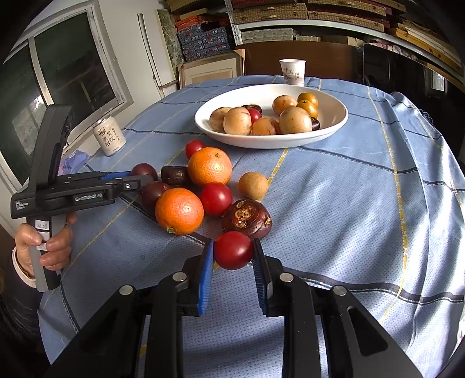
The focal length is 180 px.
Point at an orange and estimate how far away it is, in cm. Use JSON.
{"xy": [178, 209], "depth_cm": 14.4}
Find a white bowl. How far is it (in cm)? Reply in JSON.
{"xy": [333, 114], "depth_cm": 24.4}
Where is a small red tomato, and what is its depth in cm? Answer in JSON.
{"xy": [233, 247], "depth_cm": 11.0}
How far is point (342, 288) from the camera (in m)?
0.06
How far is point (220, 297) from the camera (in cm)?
12.4
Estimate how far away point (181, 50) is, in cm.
125.4
